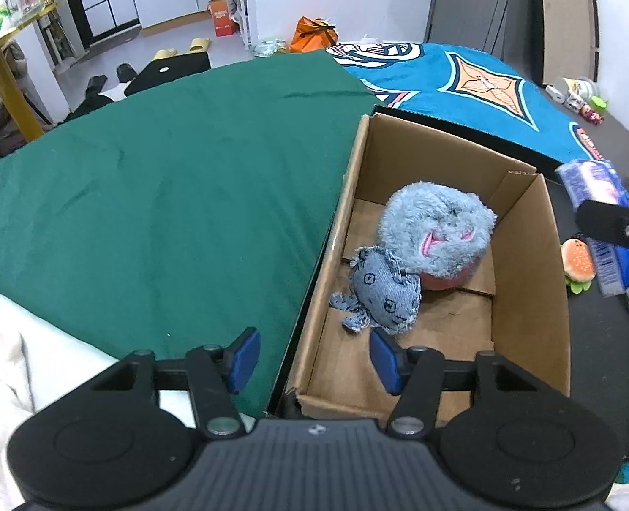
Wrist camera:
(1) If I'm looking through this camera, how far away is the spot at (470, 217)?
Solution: roughly 19.8 centimetres
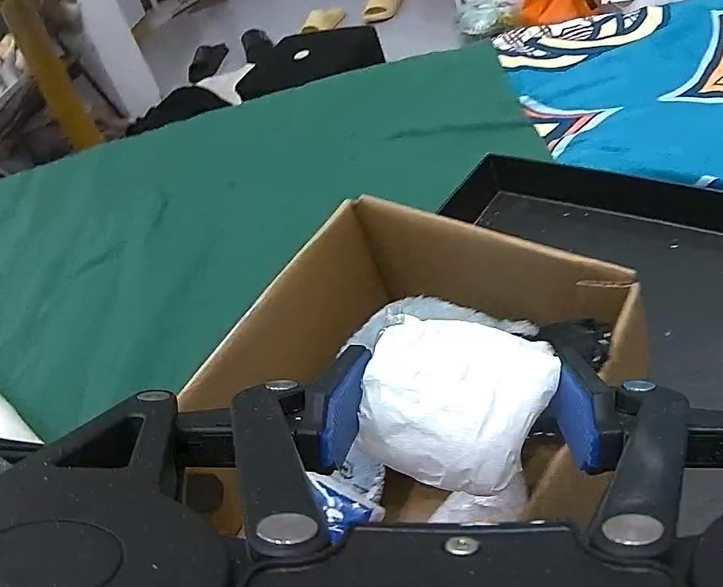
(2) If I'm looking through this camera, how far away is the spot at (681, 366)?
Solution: roughly 27.8 centimetres
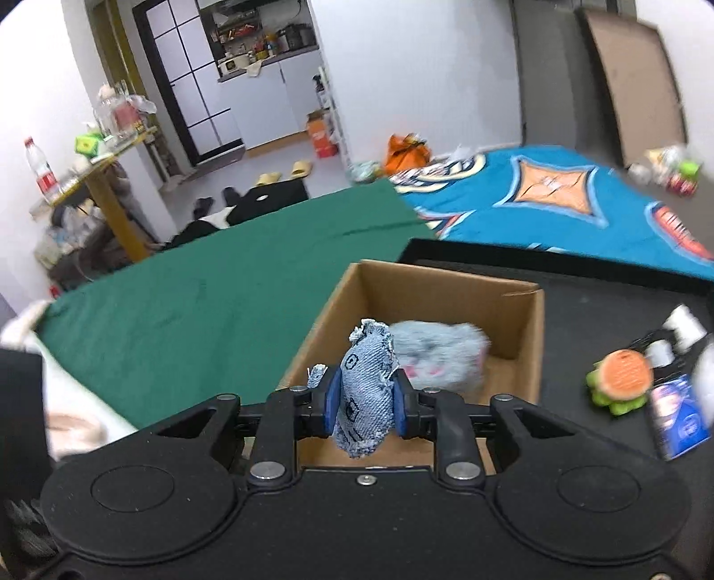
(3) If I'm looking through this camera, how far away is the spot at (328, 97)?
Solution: roughly 147.6 centimetres
